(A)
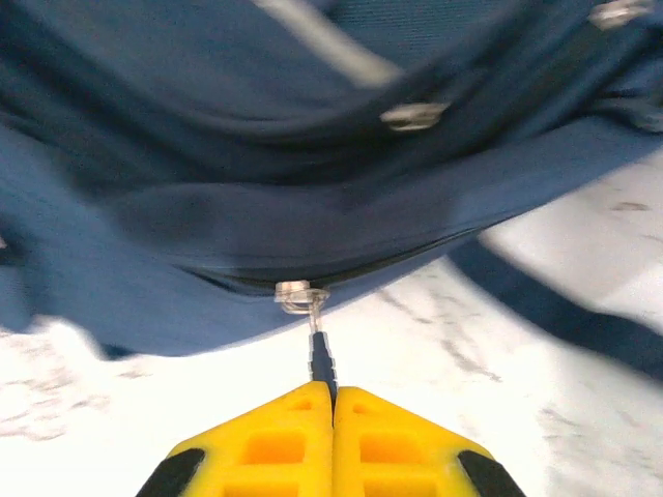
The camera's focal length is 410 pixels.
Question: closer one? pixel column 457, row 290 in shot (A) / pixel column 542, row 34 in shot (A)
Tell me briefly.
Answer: Looks like pixel column 542, row 34 in shot (A).

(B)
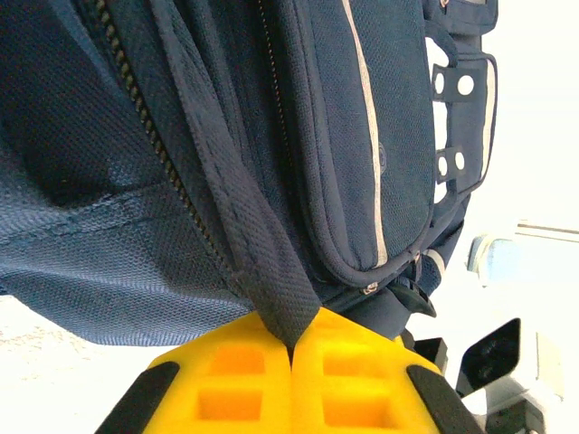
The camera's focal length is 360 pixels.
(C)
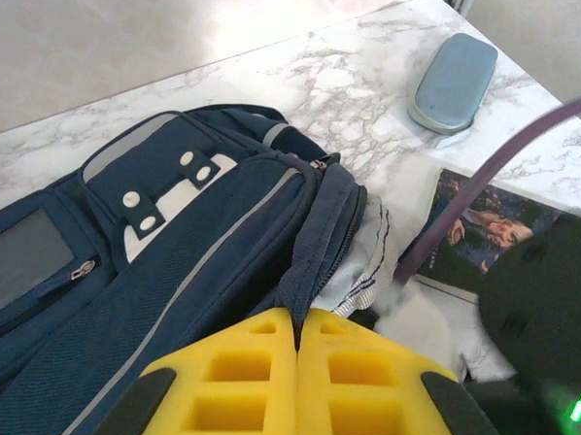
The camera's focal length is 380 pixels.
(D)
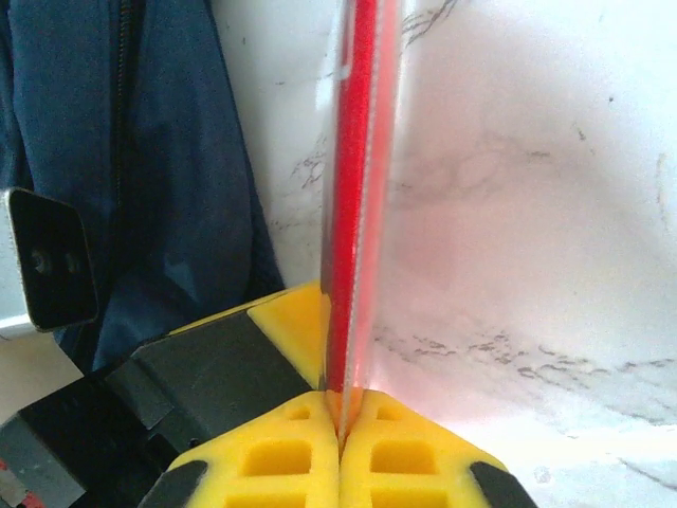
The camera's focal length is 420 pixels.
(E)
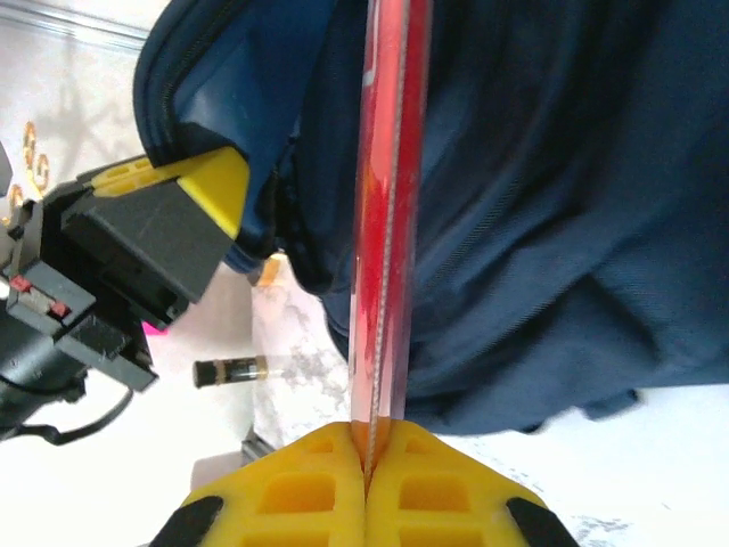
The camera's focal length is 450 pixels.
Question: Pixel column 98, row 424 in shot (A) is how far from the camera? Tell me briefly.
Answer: It's about 19.2 centimetres away.

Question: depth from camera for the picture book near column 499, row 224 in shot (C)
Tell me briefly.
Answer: I'd estimate 41.7 centimetres.

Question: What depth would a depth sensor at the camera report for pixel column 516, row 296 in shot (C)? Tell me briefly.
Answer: Maybe 11.9 centimetres.

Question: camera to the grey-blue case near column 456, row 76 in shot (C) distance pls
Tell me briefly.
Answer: The camera is 49.8 centimetres from the grey-blue case near column 456, row 76 in shot (C).

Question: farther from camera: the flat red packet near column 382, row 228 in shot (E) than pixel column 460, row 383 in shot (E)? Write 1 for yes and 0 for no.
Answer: 0

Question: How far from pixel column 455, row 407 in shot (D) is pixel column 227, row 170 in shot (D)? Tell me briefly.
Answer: Looks like 12.1 centimetres.

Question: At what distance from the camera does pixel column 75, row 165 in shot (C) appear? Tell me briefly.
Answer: It's roughly 44.7 centimetres from the lens.

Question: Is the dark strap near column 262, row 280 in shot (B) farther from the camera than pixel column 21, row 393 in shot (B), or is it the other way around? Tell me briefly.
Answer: I'd go with pixel column 21, row 393 in shot (B).

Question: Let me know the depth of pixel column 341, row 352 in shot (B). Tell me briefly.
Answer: Looks like 7.1 centimetres.

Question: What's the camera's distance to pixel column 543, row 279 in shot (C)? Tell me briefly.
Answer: It's 11.7 centimetres away.

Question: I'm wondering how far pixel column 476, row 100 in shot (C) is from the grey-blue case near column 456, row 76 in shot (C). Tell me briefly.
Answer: Approximately 4.5 centimetres.

